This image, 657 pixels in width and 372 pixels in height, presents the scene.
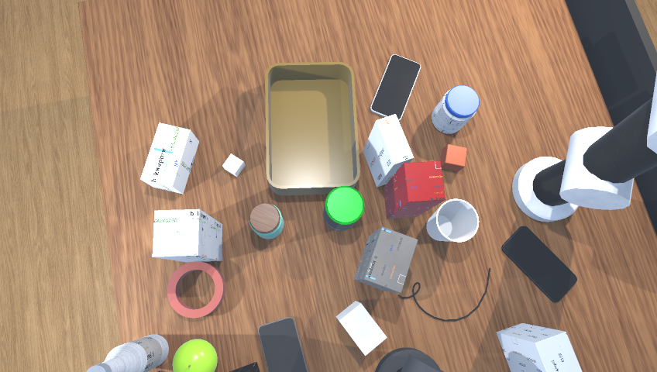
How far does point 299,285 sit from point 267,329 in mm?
104

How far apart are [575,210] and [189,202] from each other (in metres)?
0.811

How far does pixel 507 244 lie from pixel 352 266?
1.087 feet

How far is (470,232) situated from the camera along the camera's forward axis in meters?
0.809

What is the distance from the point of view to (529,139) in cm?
96.1

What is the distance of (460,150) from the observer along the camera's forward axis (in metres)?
0.902

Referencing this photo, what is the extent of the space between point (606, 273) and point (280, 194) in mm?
710

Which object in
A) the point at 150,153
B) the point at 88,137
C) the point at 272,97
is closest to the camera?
the point at 150,153

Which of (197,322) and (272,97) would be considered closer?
(197,322)

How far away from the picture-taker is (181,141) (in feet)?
2.765

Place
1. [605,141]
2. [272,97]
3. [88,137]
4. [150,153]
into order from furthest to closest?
[88,137] > [272,97] > [150,153] > [605,141]

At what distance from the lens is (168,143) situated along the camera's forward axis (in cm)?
84.0

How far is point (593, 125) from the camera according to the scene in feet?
3.205

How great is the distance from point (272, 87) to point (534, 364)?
29.57 inches

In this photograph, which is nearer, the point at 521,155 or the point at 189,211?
the point at 189,211

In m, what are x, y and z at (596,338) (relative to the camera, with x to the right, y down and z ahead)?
(0.551, 0.312, 0.874)

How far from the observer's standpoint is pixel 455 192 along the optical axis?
0.926 metres

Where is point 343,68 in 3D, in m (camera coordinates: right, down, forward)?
(0.032, -0.252, 0.914)

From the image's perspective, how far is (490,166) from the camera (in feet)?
3.093

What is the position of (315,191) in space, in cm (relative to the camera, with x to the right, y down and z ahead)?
(-2.6, 1.2, 88.0)

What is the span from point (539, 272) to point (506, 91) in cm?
41.2

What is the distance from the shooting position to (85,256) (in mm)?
1441

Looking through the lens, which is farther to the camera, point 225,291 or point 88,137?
point 88,137
